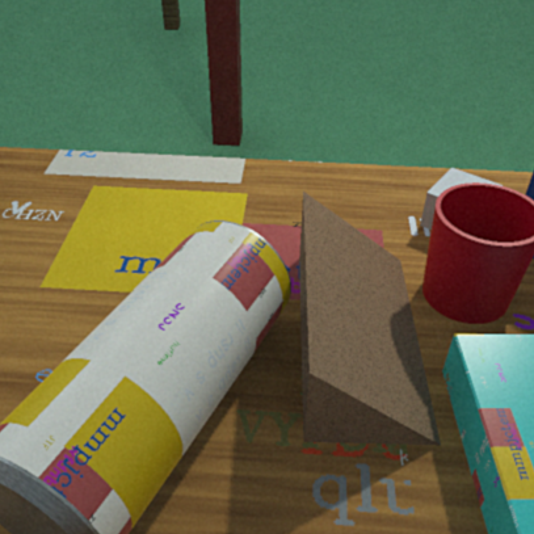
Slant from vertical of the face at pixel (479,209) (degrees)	3
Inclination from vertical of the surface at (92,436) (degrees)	64
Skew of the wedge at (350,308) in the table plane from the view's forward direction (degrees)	1
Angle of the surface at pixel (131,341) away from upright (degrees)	87
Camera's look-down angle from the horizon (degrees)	41
